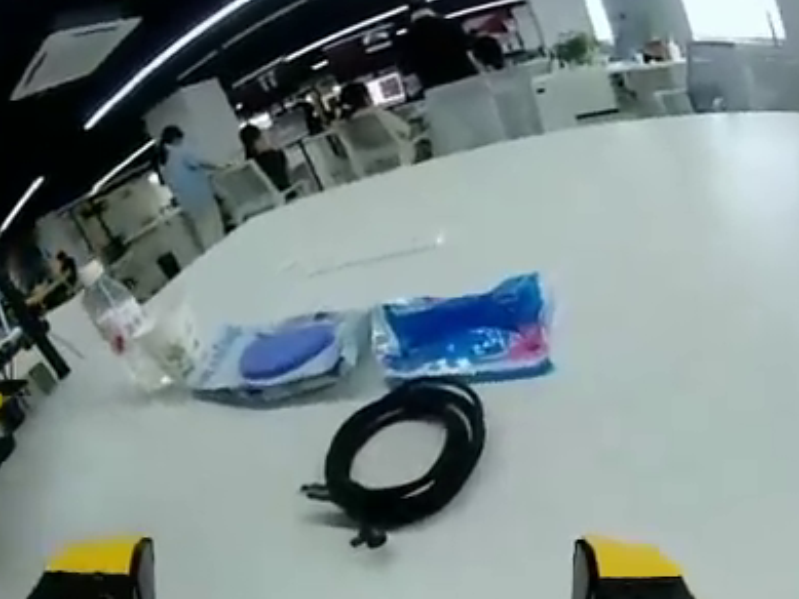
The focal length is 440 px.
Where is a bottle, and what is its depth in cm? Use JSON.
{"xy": [113, 310], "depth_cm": 44.2}
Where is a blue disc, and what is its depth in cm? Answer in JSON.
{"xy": [274, 353], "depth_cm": 41.5}
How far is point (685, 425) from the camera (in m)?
0.19
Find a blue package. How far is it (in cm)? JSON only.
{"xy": [491, 333], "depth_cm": 30.7}
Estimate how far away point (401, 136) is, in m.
2.68
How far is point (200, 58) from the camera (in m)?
4.65
